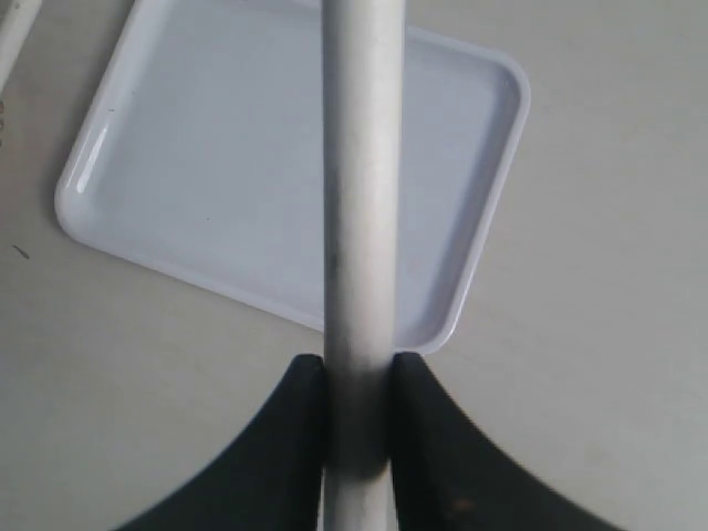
the spot at pixel <462, 226> distance from viewpoint:
32.8cm
the spot at pixel <689, 207> range from camera:
31.7cm
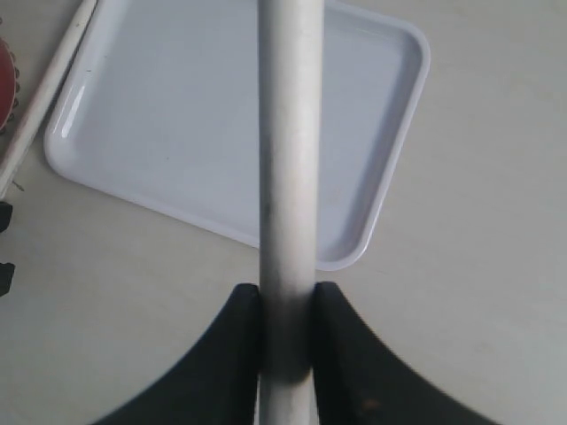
the spot at pixel <317, 357> distance from viewpoint:
10.1cm
the spot at pixel <180, 253> range from camera:
33.2cm
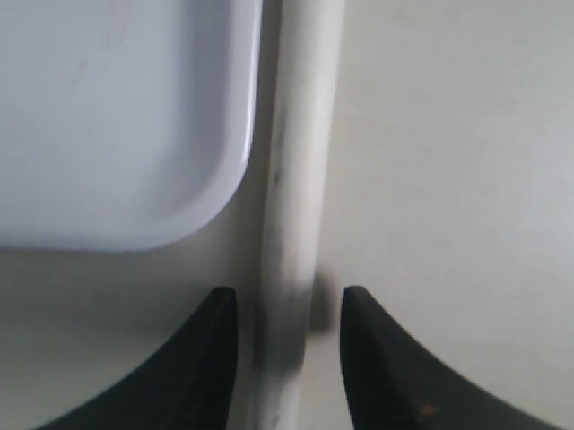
the spot at pixel <19, 130> distance from viewpoint:
10.8cm
the spot at pixel <341, 36> range from camera:
10.8cm
